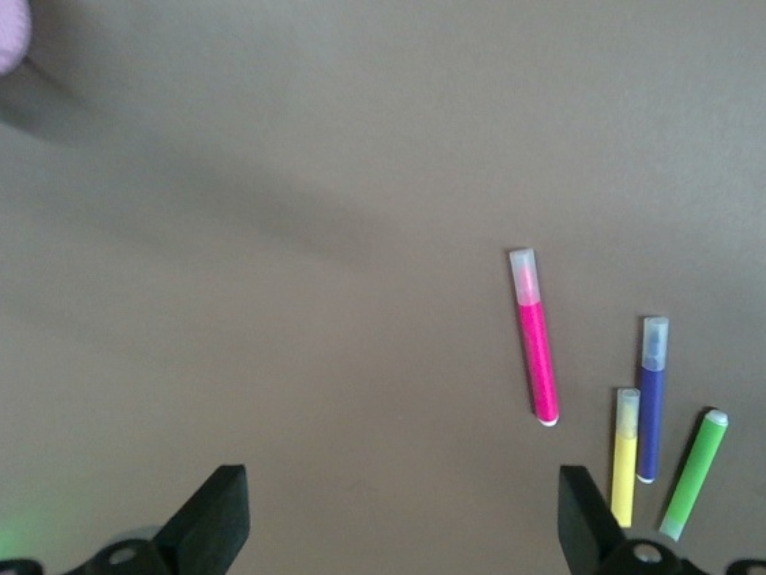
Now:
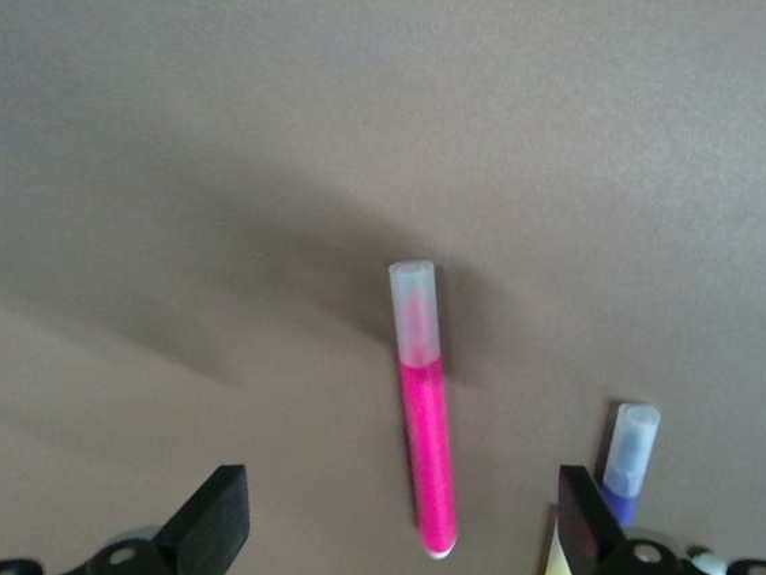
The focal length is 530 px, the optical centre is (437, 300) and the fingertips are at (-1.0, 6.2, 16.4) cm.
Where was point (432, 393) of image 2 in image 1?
[538, 319]
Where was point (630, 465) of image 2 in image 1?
[656, 351]
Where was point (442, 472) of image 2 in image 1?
[547, 368]
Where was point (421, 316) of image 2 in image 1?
[528, 278]
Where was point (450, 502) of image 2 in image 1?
[553, 388]
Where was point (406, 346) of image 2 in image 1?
[521, 295]
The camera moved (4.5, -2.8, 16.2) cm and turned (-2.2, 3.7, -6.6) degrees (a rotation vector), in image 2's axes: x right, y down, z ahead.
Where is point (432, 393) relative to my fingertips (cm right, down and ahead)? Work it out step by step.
Same point in image 1: (538, 319)
Lens distortion: small
With the camera's turn undone = (538, 319) rotated by (2.2, -3.7, 6.6) degrees = (501, 308)
Disparity in y = 308 - 393 = -85 px
Pixels from centre = 308 - 300 = 8 px
Depth = (focal length × move down - pixels from centre × move ahead) / disparity = (530 × (-2.8) - 8 × 16.2) / (-85) = (-1484 - 129.6) / (-85) = -1613.6 / (-85) = 19.0 cm
Right of the camera = (x - centre x) × depth / focal length = (432 - 437) × 19.0 / 530 = -0.2 cm
Down from the camera = (y - centre y) × depth / focal length = (393 - 300) × 19.0 / 530 = 3.3 cm
From the fingertips = (right, down, depth) - fingertips = (-0.2, 3.3, 19.0) - (-1.0, 6.2, 16.4) = (0.8, -2.9, 2.6) cm
Would closing now pinch that exact spot? no
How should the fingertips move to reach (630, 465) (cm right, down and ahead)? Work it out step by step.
Same point in image 1: (656, 351)
Lens distortion: small
With the camera's turn undone = (656, 351) rotated by (2.2, -3.7, 6.6) degrees = (610, 352)
Disparity in y = 352 - 465 = -113 px
Pixels from centre = 352 - 300 = 52 px
Depth = (focal length × move down - pixels from centre × move ahead) / disparity = (530 × (-2.8) - 52 × 16.2) / (-113) = (-1484 - 842.4) / (-113) = -2326.4 / (-113) = 20.6 cm
Right of the camera = (x - centre x) × depth / focal length = (630 - 437) × 20.6 / 530 = 7.5 cm
Down from the camera = (y - centre y) × depth / focal length = (465 - 300) × 20.6 / 530 = 6.4 cm
From the fingertips = (right, down, depth) - fingertips = (7.5, 6.4, 20.6) - (-1.0, 6.2, 16.4) = (8.5, 0.2, 4.2) cm
Would closing now pinch that exact spot? no
